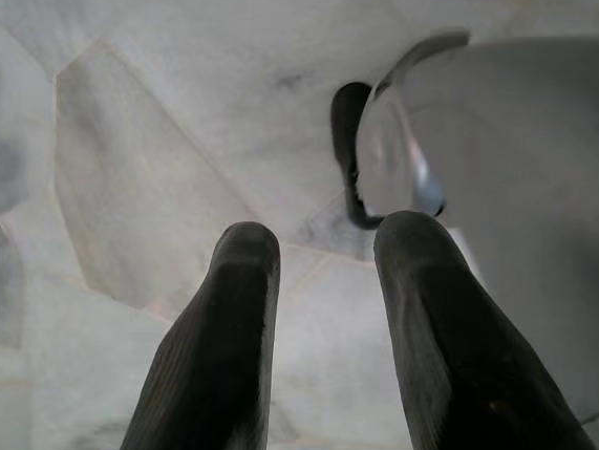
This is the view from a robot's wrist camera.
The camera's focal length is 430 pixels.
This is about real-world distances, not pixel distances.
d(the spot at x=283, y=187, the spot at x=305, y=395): 32.7 cm.
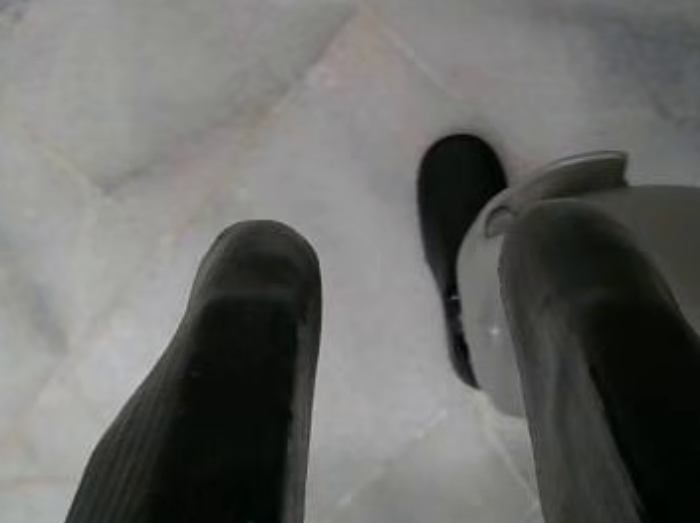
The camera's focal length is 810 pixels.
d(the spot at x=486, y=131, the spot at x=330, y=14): 15.1 cm.
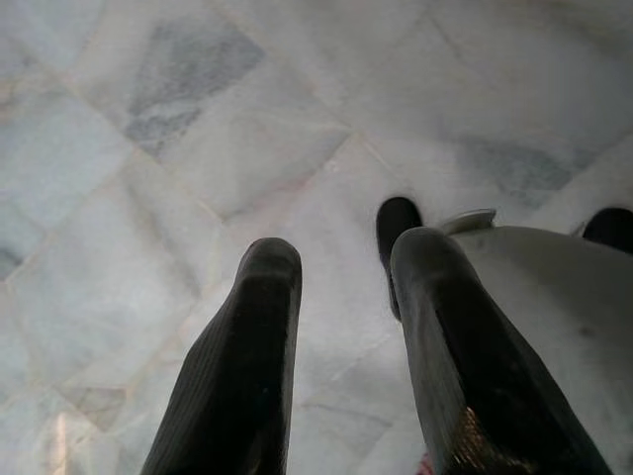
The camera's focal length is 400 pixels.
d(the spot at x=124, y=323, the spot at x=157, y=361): 9.1 cm.
